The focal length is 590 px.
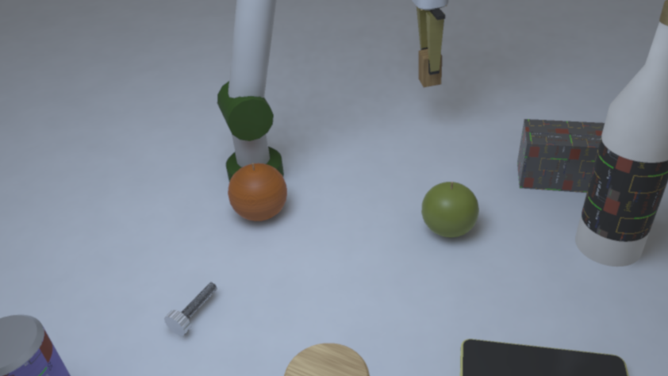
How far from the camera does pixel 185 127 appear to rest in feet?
3.271

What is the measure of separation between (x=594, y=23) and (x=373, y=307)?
35.81 inches

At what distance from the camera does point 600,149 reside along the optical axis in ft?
2.085

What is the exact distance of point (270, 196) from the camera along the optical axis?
2.459 feet

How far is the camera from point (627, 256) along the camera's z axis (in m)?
0.678

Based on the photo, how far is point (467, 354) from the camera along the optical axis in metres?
0.594

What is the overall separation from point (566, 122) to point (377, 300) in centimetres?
37.1

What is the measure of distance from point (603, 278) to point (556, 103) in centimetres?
40.5

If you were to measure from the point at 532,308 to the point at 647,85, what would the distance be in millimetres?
260

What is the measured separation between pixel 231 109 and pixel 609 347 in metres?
0.517

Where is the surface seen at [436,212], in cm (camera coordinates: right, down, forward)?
(12.4, 3.0, 70.9)

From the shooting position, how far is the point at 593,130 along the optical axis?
0.782m

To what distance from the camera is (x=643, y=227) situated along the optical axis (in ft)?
2.141

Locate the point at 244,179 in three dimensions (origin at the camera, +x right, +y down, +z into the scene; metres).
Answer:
(-0.114, -0.011, 0.751)

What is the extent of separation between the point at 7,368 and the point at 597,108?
35.47 inches

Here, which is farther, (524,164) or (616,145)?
(524,164)

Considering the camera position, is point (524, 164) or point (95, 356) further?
point (524, 164)

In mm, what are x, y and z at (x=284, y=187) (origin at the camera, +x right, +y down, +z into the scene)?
(-65, 0, 771)

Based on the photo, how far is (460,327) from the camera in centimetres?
63.2

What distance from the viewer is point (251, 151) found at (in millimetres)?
812
